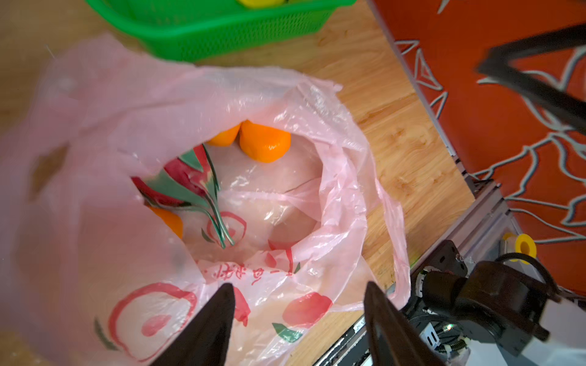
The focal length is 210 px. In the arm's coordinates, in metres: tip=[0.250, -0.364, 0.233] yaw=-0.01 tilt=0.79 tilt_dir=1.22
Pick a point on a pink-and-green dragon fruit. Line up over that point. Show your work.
Pink-and-green dragon fruit: at (187, 177)
Spot straight below the gripper: (253, 261)
Gap right in the image ~ -0.075 m
Gap up in the image ~ 0.082 m
Image right, in the arm's axes = (cos(yaw), sin(yaw)) = (cos(-0.01), sin(-0.01)) = (1.000, -0.010)
Image up, in the arm's axes = (-sin(yaw), cos(yaw)) = (0.010, 1.000)
Move = gap right * image right + gap up * image up = -0.075 * (1.000, -0.010) + 0.082 * (0.010, 1.000) = (-0.074, 0.083) m
Target = tip + move = (0.250, -0.364) + (-0.074, 0.083) = (0.176, -0.281) m
Distance to move = sqrt((-0.074)**2 + 0.083**2) = 0.111 m
Already lined up (within 0.02 m)? 0.111 >= 0.02, so no
